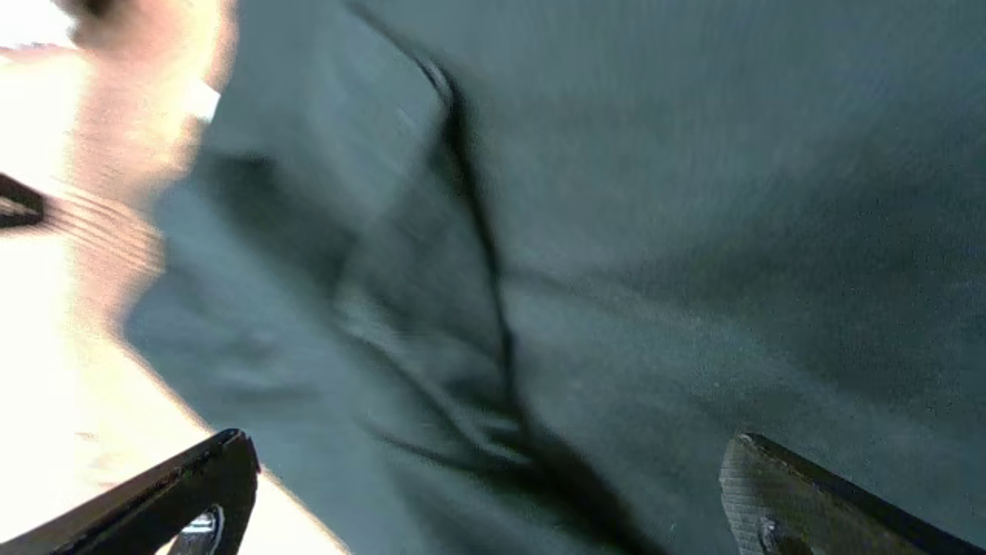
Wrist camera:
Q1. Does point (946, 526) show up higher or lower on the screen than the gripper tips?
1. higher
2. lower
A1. 2.

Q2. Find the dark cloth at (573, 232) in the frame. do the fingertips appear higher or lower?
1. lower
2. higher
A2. 1.

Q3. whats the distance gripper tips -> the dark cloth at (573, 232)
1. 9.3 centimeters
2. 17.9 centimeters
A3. 1.

